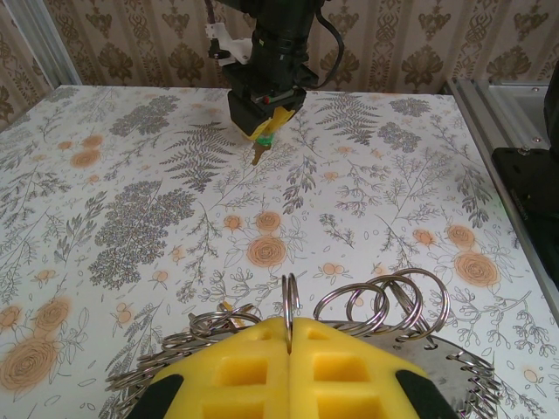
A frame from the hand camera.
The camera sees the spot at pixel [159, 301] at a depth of 31.0 cm.
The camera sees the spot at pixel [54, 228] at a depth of 37.8 cm.
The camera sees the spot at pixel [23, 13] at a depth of 57.9 cm.
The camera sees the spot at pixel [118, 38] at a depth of 61.7 cm.
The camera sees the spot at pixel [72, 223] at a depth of 38.3 cm.
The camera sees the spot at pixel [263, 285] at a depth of 31.8 cm.
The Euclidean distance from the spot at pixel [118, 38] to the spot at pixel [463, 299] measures 68.4 cm.
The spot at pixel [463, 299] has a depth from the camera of 30.0 cm.
